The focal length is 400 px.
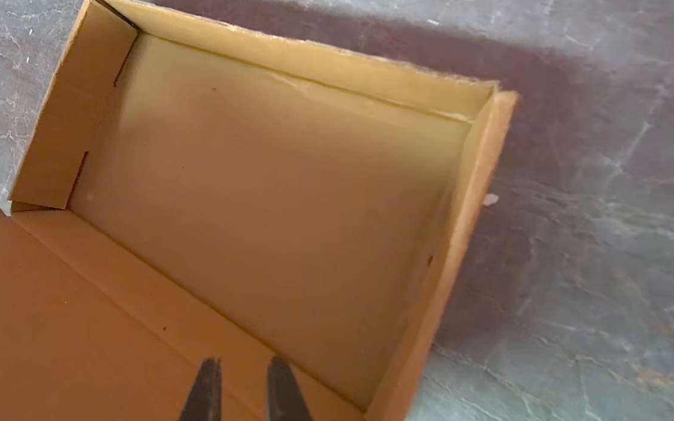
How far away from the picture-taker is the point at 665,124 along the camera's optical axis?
8.62 inches

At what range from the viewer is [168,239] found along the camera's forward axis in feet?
0.896

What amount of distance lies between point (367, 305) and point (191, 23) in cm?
18.9

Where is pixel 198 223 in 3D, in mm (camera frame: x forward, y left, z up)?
(269, 96, -9)

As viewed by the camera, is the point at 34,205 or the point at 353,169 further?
the point at 34,205

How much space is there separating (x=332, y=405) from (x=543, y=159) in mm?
157

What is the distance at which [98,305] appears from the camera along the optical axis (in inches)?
8.50

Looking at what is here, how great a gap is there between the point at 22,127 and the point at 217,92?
0.223 metres

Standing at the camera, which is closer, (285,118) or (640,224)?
(640,224)

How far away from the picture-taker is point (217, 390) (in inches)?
3.48

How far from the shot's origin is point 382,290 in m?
0.239

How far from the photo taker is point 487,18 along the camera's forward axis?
9.38 inches

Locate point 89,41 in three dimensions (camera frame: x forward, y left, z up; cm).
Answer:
(26.1, 18.6, 11.9)

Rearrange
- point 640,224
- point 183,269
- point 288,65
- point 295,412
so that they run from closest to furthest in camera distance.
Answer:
point 295,412
point 640,224
point 288,65
point 183,269

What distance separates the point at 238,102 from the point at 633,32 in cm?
20.9

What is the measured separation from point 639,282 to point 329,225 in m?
0.137

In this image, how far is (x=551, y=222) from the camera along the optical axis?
0.226 meters

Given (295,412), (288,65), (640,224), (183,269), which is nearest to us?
(295,412)

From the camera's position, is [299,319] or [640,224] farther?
[299,319]

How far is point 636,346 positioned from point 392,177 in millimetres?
118

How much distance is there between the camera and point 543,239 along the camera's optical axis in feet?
0.743

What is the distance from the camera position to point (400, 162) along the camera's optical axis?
24.2cm

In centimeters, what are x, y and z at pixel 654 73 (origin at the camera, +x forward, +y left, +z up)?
(22.1, -14.0, 6.1)
